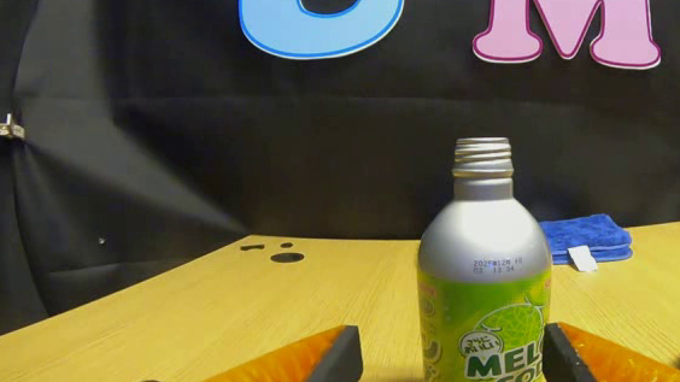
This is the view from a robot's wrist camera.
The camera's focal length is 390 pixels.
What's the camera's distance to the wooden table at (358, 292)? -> 41.5 centimetres
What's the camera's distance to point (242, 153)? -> 59.9 centimetres
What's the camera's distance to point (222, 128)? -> 58.7 centimetres
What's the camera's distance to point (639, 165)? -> 52.3 centimetres
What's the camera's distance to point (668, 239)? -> 45.6 centimetres
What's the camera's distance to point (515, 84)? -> 50.2 centimetres
